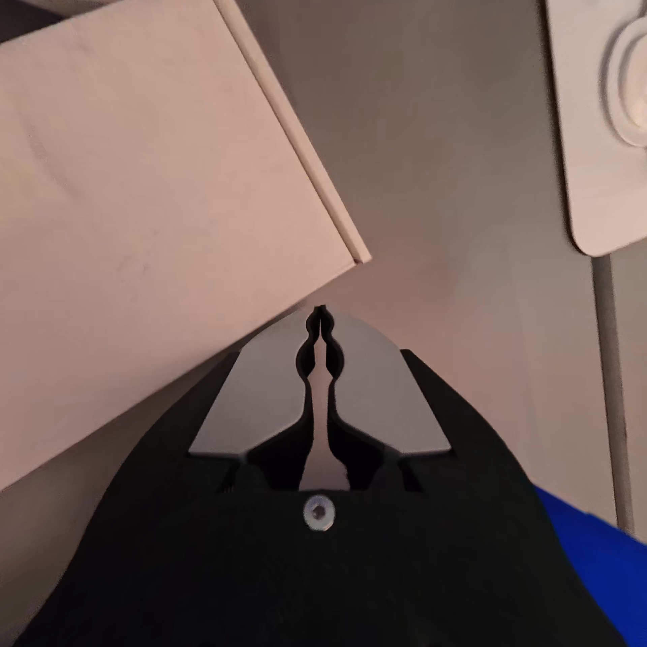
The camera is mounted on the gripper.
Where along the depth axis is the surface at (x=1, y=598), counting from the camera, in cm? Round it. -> 14 cm
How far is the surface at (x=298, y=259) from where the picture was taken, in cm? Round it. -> 10 cm
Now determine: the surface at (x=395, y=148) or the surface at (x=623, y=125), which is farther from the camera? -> The surface at (x=623, y=125)
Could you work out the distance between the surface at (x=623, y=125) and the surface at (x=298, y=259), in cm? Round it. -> 28 cm
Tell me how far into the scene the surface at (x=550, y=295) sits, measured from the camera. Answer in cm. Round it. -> 22 cm
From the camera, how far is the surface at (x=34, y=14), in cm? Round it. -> 11 cm
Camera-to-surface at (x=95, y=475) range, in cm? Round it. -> 14 cm
